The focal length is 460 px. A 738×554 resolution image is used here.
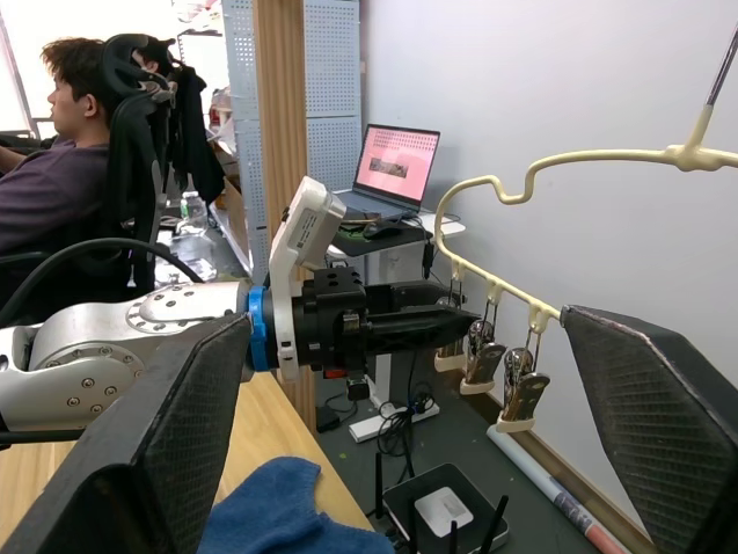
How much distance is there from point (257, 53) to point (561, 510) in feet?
3.88

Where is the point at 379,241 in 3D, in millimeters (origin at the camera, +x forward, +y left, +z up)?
(1119, -25, 86)

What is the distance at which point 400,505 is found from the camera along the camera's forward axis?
3.568 feet

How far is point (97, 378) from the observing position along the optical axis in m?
0.21

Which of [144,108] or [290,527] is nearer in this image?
[290,527]

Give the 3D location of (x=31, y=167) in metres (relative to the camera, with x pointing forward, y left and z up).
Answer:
(1.002, 0.754, 0.245)

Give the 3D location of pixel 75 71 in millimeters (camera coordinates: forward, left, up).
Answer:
(1027, 673, 472)

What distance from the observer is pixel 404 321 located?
0.840ft

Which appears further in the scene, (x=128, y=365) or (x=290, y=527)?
(x=290, y=527)

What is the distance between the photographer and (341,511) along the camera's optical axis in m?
0.38

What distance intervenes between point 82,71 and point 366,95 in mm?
957

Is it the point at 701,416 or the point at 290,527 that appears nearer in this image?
the point at 701,416

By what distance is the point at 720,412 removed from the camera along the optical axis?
6.2cm

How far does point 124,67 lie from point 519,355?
1.20m

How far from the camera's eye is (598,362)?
91mm

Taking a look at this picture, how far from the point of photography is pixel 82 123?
107.9 centimetres

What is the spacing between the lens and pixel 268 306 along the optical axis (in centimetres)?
23.9

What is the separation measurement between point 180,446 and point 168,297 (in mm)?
182

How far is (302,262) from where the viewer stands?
0.785 feet

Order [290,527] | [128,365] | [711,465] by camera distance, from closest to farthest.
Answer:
[711,465] → [128,365] → [290,527]

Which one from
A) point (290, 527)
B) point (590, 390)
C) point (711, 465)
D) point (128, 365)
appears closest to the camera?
point (711, 465)

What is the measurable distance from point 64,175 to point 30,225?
131 mm

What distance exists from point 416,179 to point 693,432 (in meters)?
1.29
